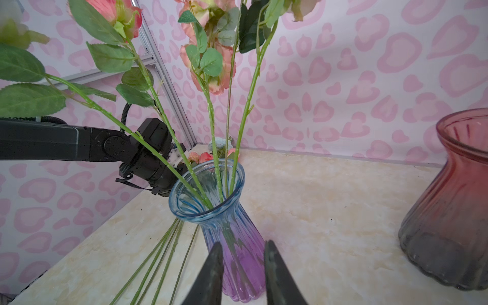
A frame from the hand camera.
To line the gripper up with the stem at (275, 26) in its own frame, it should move 0.04 m to the right and 0.12 m up.
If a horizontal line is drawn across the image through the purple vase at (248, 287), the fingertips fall above it.
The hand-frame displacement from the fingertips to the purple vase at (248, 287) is 0.01 m to the right, 0.23 m down and 0.10 m forward.
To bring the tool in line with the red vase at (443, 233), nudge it right.
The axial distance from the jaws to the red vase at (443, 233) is 0.09 m.
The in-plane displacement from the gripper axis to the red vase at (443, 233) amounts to 0.26 m to the right and 0.10 m down.
